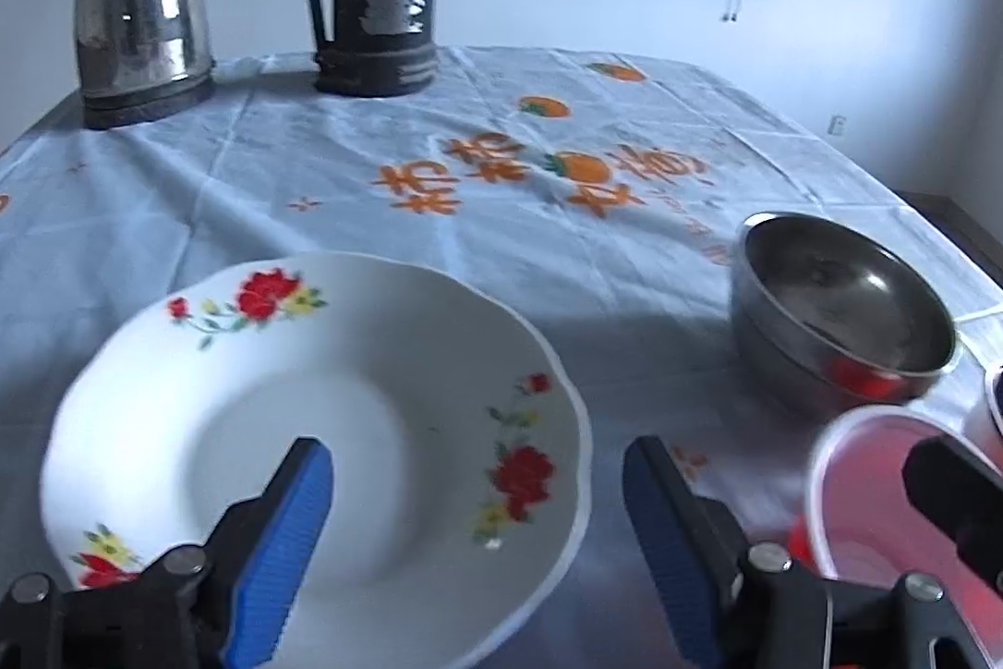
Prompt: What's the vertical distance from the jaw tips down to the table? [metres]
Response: 0.071 metres

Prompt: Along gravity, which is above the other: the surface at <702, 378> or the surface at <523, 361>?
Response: the surface at <523, 361>

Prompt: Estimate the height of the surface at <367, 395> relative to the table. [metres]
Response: 0.015 metres

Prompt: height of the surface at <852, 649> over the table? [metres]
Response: 0.108 metres

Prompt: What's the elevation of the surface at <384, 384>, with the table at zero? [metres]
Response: 0.017 metres

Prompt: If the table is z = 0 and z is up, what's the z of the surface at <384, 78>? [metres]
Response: 0.020 metres

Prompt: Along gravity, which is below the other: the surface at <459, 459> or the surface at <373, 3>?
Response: the surface at <459, 459>

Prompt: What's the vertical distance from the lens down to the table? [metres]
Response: 0.179 metres

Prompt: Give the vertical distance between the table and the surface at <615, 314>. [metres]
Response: 0.000 metres

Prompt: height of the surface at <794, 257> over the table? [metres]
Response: 0.045 metres

